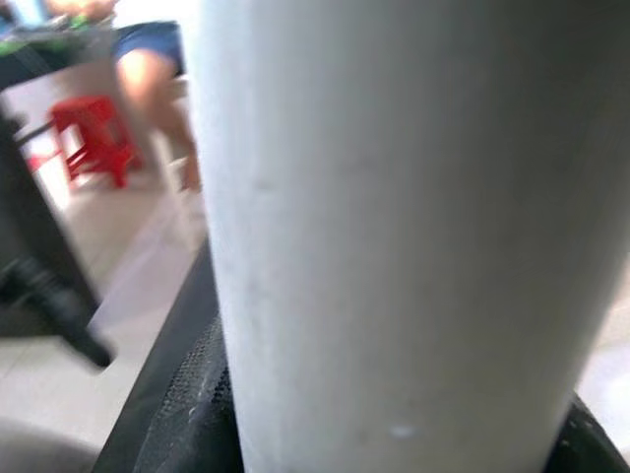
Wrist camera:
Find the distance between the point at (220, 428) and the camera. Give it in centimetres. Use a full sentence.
Looking through the camera, the point at (220, 428) is about 6.0 cm away.
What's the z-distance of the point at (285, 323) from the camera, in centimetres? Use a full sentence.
From the viewpoint of this photo, the point at (285, 323) is 5.3 cm away.
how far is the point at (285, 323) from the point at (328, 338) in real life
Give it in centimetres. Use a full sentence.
In the real scene, the point at (328, 338) and the point at (285, 323) are separated by 0.6 cm, point to point.
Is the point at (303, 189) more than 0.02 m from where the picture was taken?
Yes.
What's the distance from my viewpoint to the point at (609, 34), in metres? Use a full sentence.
In camera coordinates, the point at (609, 34) has a depth of 0.039 m.
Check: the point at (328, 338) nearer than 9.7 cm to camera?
Yes.
